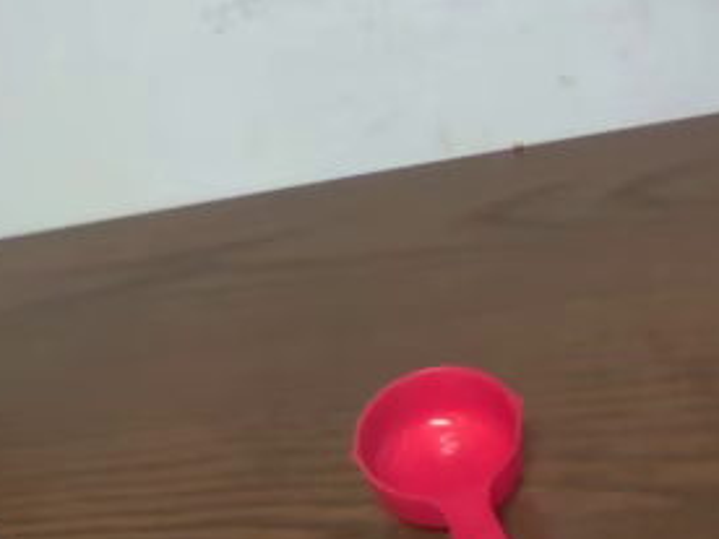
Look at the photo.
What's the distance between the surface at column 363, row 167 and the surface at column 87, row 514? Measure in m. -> Close to 0.338 metres.
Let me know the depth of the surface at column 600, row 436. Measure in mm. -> 335 millimetres, roughly.
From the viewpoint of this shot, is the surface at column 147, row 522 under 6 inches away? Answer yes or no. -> No
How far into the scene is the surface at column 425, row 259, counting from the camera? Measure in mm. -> About 495 millimetres from the camera.
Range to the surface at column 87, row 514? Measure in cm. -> Its depth is about 37.4 centimetres.
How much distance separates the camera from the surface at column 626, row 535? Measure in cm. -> I'd say 29.0 centimetres.
